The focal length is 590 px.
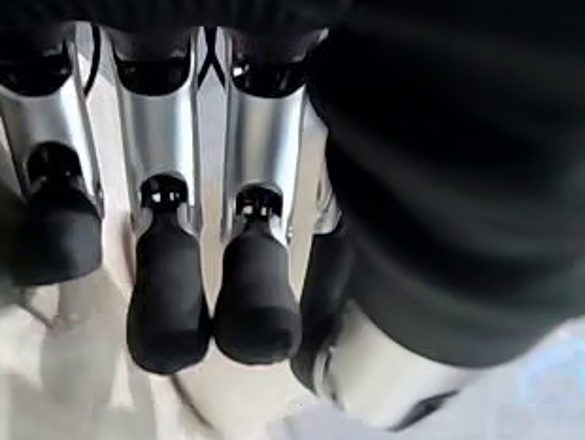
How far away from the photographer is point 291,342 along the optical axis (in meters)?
0.118

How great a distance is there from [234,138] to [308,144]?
0.041 m

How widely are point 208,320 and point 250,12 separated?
0.072m

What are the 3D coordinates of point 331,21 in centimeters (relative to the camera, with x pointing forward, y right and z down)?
(6.7, 0.4, -2.1)

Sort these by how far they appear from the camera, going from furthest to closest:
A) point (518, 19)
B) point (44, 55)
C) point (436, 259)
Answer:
1. point (44, 55)
2. point (436, 259)
3. point (518, 19)

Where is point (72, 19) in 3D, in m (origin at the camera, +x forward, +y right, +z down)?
(0.079, -0.029, -0.026)

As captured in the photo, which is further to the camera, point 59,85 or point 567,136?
point 59,85

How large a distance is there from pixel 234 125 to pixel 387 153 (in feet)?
0.218

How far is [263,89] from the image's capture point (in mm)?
122

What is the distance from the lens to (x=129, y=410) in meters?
0.152

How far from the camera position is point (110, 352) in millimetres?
153

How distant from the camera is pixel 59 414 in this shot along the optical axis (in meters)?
0.118

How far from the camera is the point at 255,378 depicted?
21.1cm

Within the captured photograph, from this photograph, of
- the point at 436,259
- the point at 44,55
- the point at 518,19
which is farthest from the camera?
the point at 44,55

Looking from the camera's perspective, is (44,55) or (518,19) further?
(44,55)

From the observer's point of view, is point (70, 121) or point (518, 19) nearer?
point (518, 19)

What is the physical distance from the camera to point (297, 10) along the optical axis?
6.8 cm

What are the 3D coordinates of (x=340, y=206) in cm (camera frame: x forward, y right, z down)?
(8.3, 0.6, -0.2)

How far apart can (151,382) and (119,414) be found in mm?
32

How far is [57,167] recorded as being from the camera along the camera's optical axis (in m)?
0.124

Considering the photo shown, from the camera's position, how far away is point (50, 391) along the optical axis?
0.384 feet
